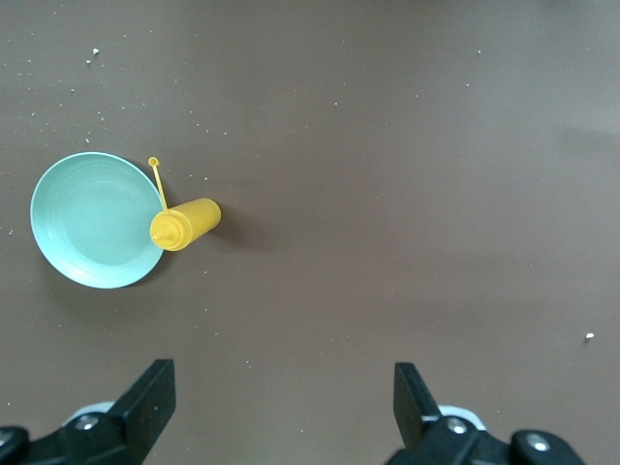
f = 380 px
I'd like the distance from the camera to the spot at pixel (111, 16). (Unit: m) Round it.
It's roughly 0.51 m from the lens.

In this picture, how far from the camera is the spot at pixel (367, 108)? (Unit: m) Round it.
Maybe 0.53 m.

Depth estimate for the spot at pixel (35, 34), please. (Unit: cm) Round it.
Somewhere near 51 cm.

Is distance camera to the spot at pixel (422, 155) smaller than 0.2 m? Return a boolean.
false

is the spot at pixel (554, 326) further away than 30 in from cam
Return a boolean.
false

